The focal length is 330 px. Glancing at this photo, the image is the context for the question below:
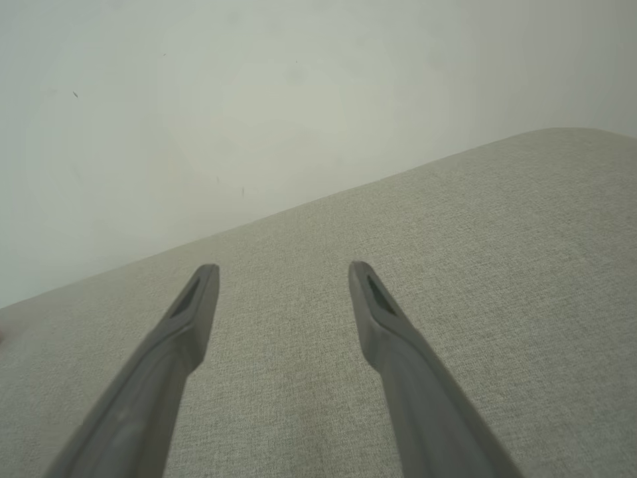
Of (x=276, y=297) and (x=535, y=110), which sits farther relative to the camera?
(x=535, y=110)

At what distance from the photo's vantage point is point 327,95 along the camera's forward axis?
1.853 ft

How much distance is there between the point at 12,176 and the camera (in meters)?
0.576

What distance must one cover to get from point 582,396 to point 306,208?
1.156 ft

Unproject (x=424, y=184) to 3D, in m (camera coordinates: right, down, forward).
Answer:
(0.125, -0.064, 0.394)

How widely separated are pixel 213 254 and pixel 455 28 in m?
0.506

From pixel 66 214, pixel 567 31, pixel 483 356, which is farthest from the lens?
pixel 66 214

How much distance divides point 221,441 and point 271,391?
4.1 cm

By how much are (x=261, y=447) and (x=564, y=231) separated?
26.1cm

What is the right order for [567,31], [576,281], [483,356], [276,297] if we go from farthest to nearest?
[567,31]
[276,297]
[576,281]
[483,356]

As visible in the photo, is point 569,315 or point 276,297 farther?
point 276,297

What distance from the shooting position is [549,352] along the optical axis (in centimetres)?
17.6

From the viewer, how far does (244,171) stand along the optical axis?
60.8cm

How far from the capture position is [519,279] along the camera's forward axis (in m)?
0.224

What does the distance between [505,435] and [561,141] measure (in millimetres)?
382

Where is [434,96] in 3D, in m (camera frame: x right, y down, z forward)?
(0.195, -0.239, 0.576)

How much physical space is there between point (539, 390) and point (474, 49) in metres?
0.559

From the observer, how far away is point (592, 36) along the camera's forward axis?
1.803ft

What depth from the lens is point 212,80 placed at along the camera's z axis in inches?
21.31

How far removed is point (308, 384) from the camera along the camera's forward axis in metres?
0.200

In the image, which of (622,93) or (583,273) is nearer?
(583,273)

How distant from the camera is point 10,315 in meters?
0.447

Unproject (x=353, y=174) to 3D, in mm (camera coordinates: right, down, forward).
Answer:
(65, -120, 624)
